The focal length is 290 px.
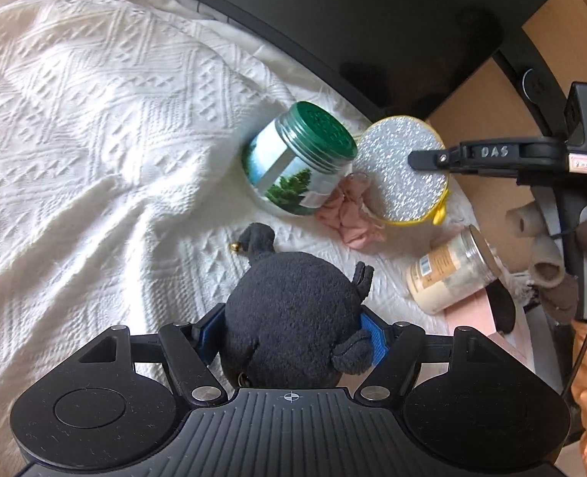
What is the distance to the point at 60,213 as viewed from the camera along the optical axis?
0.124 meters

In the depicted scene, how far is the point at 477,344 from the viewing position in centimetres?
7.7

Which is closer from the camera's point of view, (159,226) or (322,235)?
(159,226)

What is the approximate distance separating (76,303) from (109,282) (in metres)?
0.024

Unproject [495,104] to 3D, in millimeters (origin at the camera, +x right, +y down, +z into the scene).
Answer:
(341, -226, 351)

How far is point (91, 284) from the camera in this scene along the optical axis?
4.88 inches

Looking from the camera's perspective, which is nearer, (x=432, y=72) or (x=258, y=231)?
(x=258, y=231)

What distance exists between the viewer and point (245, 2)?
25.0cm

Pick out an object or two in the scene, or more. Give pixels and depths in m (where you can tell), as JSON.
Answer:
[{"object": "green-lidded glass jar", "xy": [301, 161]}, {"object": "crumpled pink cloth", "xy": [351, 218], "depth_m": 0.279}, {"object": "round black plush toy", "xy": [290, 314], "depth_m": 0.109}, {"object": "white bumpy cotton blanket", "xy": [98, 142], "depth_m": 0.164}]

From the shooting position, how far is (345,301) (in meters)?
0.117

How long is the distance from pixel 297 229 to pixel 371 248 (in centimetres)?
10.4

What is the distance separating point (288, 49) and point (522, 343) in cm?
63.5

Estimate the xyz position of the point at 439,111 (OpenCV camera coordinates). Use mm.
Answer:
(239, -207, 390)

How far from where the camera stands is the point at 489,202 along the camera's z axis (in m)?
0.458

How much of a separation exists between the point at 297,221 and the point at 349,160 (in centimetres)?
7.4

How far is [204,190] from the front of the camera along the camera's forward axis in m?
0.193

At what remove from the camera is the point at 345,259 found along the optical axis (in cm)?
27.2

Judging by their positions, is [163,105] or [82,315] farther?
[163,105]
